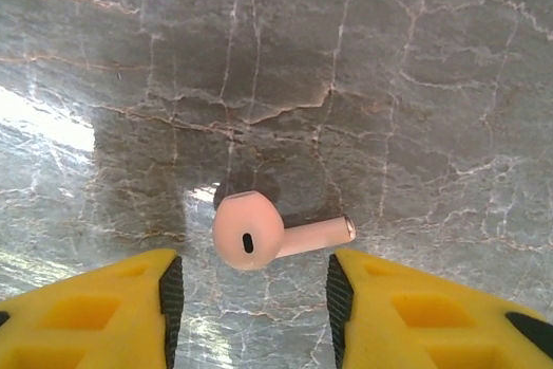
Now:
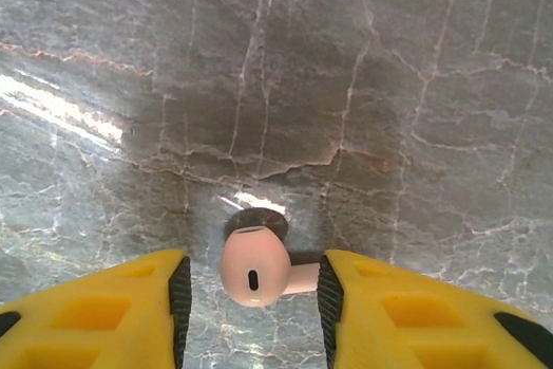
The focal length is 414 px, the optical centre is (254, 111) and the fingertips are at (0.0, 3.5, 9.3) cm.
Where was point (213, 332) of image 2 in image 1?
[203, 293]
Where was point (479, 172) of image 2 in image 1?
[463, 111]
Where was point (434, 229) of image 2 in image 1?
[421, 171]
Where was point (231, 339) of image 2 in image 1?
[221, 299]
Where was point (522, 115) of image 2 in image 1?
[503, 51]
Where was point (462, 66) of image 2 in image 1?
[448, 1]
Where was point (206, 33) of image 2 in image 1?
out of view
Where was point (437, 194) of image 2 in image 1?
[424, 134]
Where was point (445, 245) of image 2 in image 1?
[432, 187]
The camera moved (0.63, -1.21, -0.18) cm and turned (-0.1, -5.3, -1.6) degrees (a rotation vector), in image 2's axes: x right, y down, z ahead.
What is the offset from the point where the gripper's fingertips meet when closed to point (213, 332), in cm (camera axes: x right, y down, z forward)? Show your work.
In image 1: (203, 293)
Lens distortion: small
Corrected for the turn = (203, 293) rotated by (0.1, 5.3, 1.6) degrees = (237, 290)
Disparity in y = 290 - 332 = -42 px
Pixels from centre = 290 - 111 = 179 px
Depth = (focal length * move down - pixels from centre * move ahead) / disparity = (414 * (-1.21) - 179 * (-0.18)) / (-42) = (-500.94 - (-32.22)) / (-42) = -468.72 / (-42) = 11.2 cm
Right of the camera = (x - centre x) * depth / focal length = (213 - 254) * 11.2 / 414 = -1.1 cm
Down from the camera = (y - centre y) * depth / focal length = (332 - 111) * 11.2 / 414 = 6.0 cm
Offset = (right, down, depth) - fingertips = (-1.1, 6.0, 11.2) - (0.0, 3.5, 9.3) = (-1.1, 2.5, 1.9) cm
Is that point where the fingertips would close? no
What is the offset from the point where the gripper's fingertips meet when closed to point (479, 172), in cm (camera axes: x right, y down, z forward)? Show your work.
In image 1: (463, 111)
Lens distortion: small
Corrected for the turn = (463, 111) rotated by (0.1, 5.3, 1.6) degrees = (513, 117)
Disparity in y = 117 - 172 = -55 px
Pixels from centre = 117 - 111 = 6 px
Depth = (focal length * move down - pixels from centre * move ahead) / disparity = (414 * (-1.21) - 6 * (-0.18)) / (-55) = (-500.94 - (-1.08)) / (-55) = -499.86 / (-55) = 9.1 cm
Right of the camera = (x - centre x) * depth / focal length = (479 - 254) * 9.1 / 414 = 4.9 cm
Down from the camera = (y - centre y) * depth / focal length = (172 - 111) * 9.1 / 414 = 1.3 cm
Offset = (right, down, depth) - fingertips = (4.9, 1.3, 9.1) - (0.0, 3.5, 9.3) = (4.9, -2.2, -0.2) cm
Is that point where the fingertips would close? no
